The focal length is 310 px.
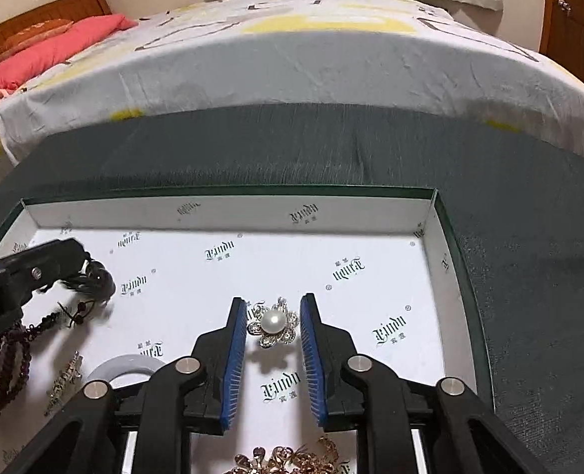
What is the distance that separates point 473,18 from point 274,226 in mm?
1877

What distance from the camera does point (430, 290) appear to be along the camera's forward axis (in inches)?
6.02

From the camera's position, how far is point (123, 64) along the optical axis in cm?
39.0

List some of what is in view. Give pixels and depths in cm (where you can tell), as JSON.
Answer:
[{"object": "pearl brooch", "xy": [272, 323], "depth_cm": 12.0}, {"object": "tray", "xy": [430, 216], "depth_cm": 16.4}, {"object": "dark beaded strand", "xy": [1, 365]}]

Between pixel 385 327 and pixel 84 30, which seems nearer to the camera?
pixel 385 327

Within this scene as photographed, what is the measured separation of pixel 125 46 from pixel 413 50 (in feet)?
2.22

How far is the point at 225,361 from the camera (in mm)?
82

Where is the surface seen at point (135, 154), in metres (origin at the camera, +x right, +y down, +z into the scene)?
(-0.182, -0.097, 0.316)

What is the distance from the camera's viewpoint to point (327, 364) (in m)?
0.08

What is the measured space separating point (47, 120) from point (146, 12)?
1.63 m

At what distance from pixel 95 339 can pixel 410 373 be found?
0.555 ft

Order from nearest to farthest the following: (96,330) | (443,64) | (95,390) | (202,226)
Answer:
(95,390), (96,330), (202,226), (443,64)

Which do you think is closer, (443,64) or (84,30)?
(443,64)

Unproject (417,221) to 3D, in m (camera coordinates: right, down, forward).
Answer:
(0.075, -0.009, 0.172)

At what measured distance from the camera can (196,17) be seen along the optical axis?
0.77 meters

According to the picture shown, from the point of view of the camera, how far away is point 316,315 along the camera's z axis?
0.347 feet

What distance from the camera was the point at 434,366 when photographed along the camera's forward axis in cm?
12.6

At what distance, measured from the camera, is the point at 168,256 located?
18.2 cm
